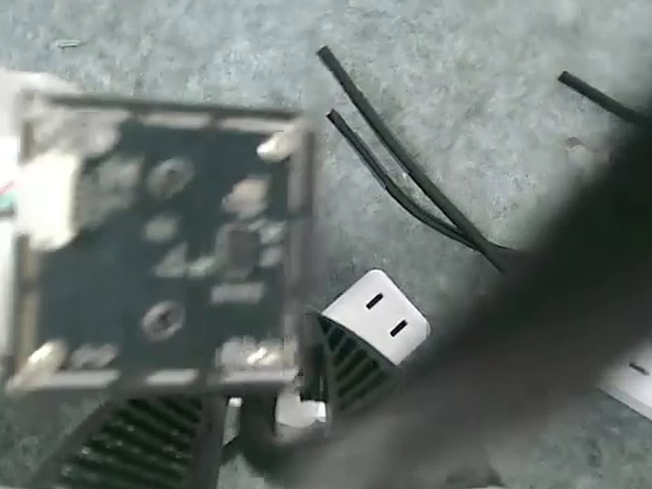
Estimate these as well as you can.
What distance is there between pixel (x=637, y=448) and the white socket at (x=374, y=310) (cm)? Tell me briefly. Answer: The vector from pixel (x=637, y=448) to the white socket at (x=374, y=310) has a length of 10.2 centimeters.
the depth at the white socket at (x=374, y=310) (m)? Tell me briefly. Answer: The range from the camera to the white socket at (x=374, y=310) is 0.208 meters.
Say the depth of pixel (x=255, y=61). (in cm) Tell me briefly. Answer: Along the camera's viewing axis, pixel (x=255, y=61) is 23.8 centimeters out.
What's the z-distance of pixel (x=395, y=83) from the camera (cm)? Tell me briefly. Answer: The estimated depth of pixel (x=395, y=83) from the camera is 23.4 centimeters.
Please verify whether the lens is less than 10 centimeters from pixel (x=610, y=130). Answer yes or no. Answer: No.
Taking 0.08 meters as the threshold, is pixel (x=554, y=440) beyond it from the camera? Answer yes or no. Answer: Yes.
